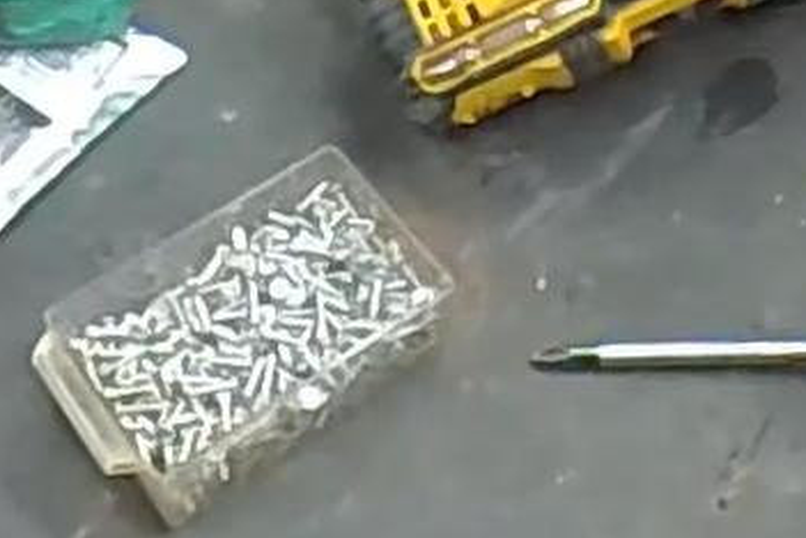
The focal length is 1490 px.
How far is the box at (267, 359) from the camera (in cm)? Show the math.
Endpoints: (84, 447), (403, 221)
Physical size ≈ 10.1 cm
Size in the image = √((403 - 84)² + (447 - 221)²) = 391 px
Depth = focal length × physical size / size in the image = 1490 × 10.1 / 391 = 38.5 cm
